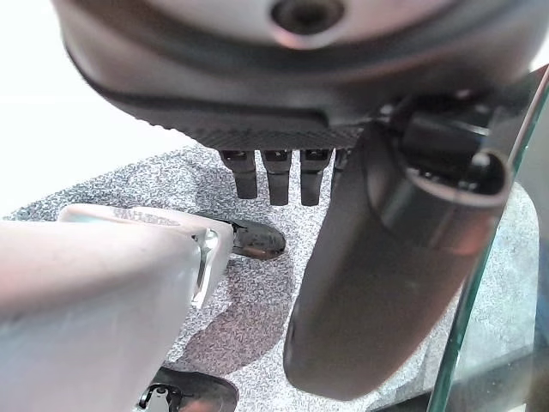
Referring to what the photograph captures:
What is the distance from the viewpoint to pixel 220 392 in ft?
1.499

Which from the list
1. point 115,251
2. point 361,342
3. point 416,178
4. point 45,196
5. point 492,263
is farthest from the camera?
point 492,263

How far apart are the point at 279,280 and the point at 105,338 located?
0.437 metres

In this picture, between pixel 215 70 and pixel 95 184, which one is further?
pixel 95 184

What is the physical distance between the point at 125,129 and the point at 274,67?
0.503 metres

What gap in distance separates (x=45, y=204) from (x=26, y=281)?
495 mm

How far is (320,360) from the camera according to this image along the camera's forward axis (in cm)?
7.9

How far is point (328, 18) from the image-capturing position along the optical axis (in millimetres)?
42

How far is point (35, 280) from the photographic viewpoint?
0.061m

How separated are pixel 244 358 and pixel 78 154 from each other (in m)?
0.458

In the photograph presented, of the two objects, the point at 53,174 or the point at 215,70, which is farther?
the point at 53,174

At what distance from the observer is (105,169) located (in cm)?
44.0

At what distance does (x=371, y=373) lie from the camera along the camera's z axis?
7.9cm

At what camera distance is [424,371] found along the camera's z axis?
58.8 cm

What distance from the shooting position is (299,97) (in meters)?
0.052

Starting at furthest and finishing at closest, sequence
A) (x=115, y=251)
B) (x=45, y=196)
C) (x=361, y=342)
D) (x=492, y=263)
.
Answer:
(x=492, y=263) → (x=45, y=196) → (x=115, y=251) → (x=361, y=342)

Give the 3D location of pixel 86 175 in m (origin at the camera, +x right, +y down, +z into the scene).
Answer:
(-0.335, -0.070, 0.434)

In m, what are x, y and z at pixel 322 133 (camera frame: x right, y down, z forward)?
(0.009, -0.022, 0.067)

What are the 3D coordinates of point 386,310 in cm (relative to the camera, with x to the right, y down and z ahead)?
(2.3, 2.2, 6.2)

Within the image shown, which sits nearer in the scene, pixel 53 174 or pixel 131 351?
pixel 131 351

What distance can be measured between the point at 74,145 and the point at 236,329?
0.421m

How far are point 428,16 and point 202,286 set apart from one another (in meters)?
0.188

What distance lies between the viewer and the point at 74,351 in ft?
0.221
